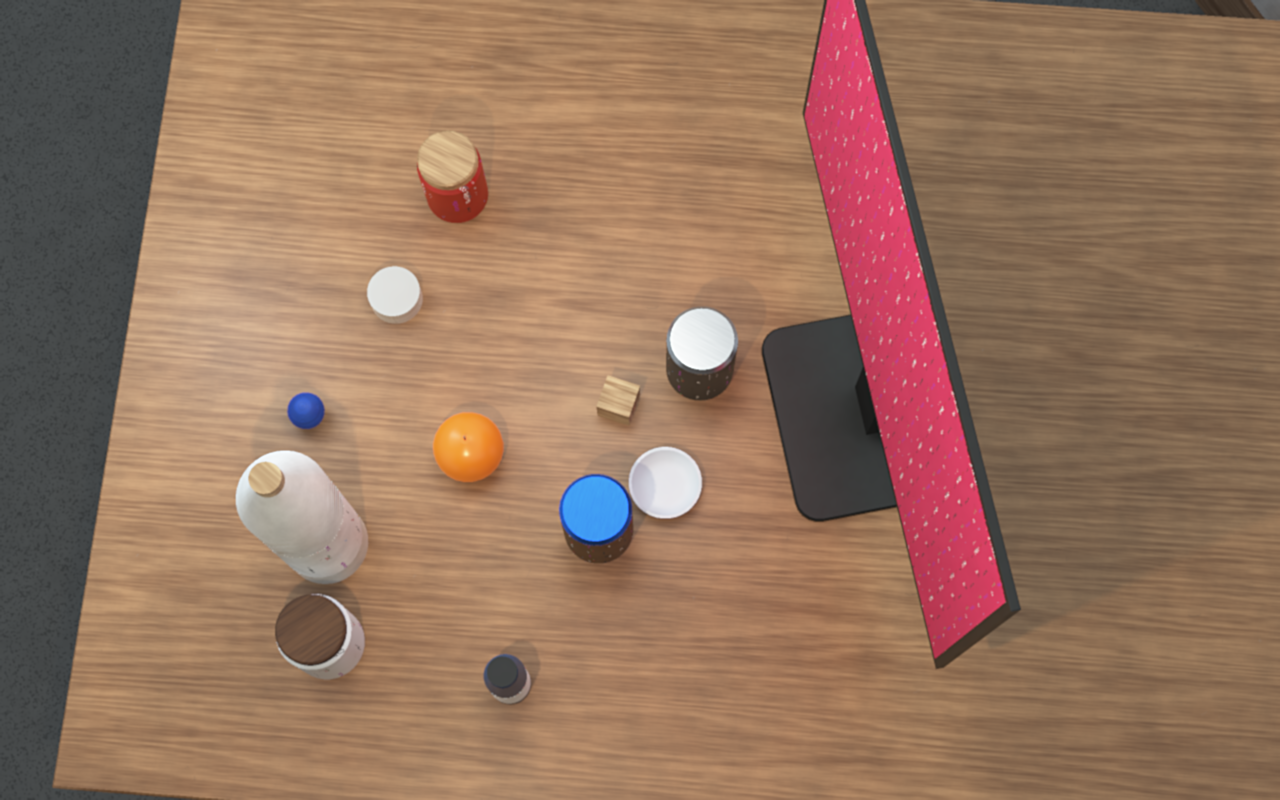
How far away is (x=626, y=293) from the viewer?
1936mm

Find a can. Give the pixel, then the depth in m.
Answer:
(597, 518), 1.756 m

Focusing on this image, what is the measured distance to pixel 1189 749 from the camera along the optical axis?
1.799m

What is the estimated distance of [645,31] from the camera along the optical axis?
2022mm

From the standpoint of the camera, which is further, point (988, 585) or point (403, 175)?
point (403, 175)

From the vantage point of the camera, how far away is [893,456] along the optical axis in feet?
5.544

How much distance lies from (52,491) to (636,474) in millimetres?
1317

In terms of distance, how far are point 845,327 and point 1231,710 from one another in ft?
1.863

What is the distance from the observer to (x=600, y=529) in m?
1.753

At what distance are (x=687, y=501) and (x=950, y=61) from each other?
603 mm

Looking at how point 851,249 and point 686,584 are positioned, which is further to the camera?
point 686,584

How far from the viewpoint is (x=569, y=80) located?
2.006 m

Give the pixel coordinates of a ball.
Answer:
(305,410)

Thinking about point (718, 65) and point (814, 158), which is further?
point (718, 65)

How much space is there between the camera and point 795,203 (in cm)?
196.4

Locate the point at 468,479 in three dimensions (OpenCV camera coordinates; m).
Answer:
(-0.181, 0.084, 1.840)

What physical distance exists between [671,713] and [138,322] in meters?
0.727

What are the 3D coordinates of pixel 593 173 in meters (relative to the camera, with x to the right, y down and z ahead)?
(-0.053, -0.256, 1.975)

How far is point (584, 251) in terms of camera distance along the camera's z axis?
195.0cm
